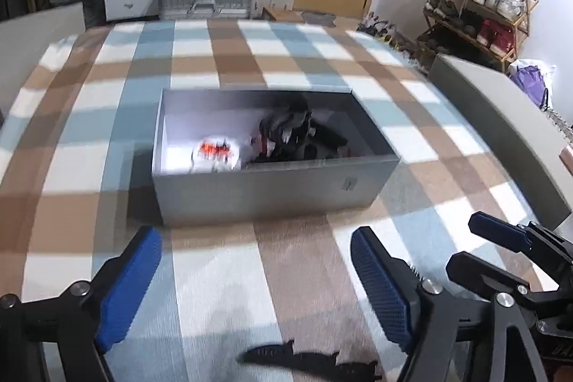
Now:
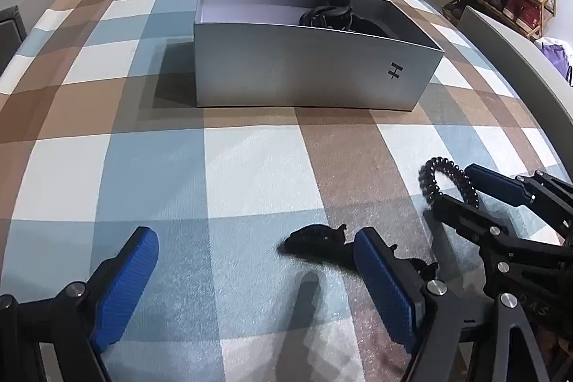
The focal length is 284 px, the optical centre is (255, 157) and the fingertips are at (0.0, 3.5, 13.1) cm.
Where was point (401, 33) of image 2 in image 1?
[362, 126]
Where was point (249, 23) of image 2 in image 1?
[205, 170]
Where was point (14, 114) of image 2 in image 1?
[1, 221]
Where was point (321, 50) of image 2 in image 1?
[274, 184]
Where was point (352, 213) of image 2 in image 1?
[302, 324]
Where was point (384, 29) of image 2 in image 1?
[342, 130]
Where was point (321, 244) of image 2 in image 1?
[273, 356]
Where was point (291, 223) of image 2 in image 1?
[249, 338]
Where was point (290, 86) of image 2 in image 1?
[248, 210]
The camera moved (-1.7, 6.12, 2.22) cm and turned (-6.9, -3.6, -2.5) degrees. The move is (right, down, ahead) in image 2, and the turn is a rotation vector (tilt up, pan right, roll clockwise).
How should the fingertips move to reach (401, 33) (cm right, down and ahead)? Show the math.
In image 1: (362, 126)
Lens distortion: too large to triangulate
Estimated depth ~ 21.5 cm
Right of the camera ~ 13.3 cm
Down from the camera ~ -11.3 cm
From the fingertips = (right, down, depth) - fingertips = (13.3, -11.3, 21.5) - (0.0, 3.5, 13.1) = (13.3, -14.8, 8.4) cm
Between the fingers? no
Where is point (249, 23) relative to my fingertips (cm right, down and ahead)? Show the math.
In image 1: (205, 170)
Lens distortion: too large to triangulate
Estimated depth ~ 14.5 cm
Right of the camera ~ -0.3 cm
Down from the camera ~ -7.4 cm
From the fingertips = (right, down, depth) - fingertips = (-0.3, -7.4, 14.5) - (0.0, 3.5, 13.1) = (-0.3, -10.9, 1.4) cm
Between the fingers? no
